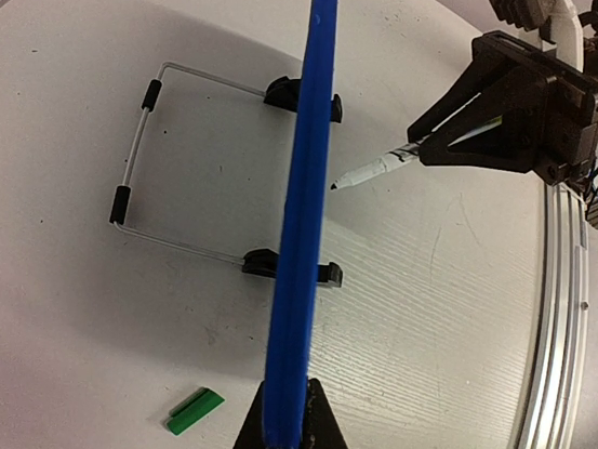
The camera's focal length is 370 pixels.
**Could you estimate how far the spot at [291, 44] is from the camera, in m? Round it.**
0.36

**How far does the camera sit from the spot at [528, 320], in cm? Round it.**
34

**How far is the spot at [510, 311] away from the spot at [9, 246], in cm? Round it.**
46

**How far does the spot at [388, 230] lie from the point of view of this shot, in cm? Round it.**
32

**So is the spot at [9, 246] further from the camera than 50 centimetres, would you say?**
No.

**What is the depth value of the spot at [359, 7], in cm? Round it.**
43

